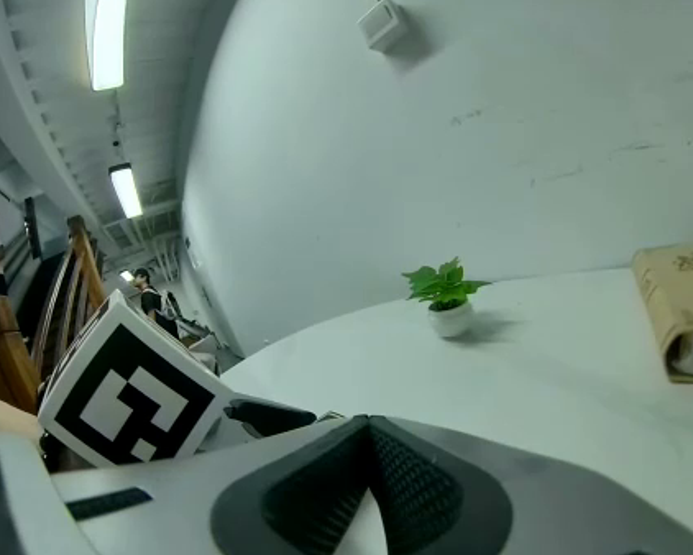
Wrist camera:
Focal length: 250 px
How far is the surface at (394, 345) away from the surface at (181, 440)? 303 mm
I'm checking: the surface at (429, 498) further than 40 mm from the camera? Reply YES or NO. YES
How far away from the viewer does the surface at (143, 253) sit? 4238 mm
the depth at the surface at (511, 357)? 216 mm
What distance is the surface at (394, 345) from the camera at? 355 mm
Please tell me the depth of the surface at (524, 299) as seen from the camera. 323 mm
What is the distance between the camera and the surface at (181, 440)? 93 mm
